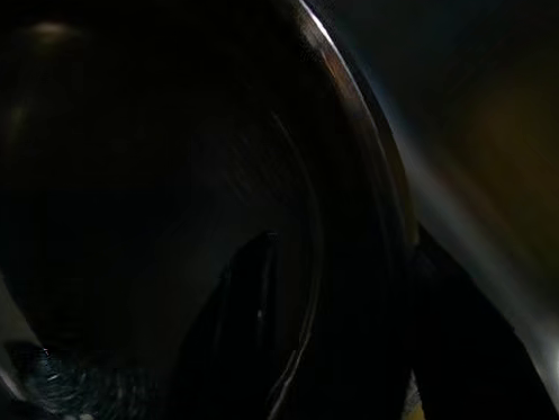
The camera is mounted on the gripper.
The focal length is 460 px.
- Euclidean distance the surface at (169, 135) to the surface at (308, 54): 2.2 in
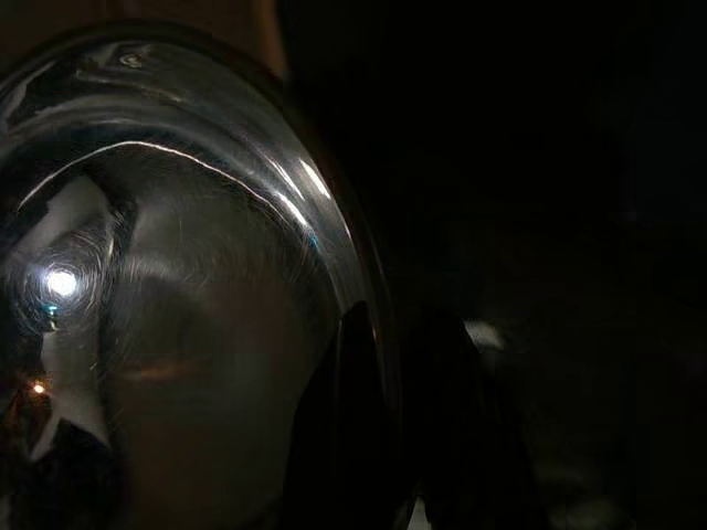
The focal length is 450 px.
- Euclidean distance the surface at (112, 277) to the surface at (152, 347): 1.0 in
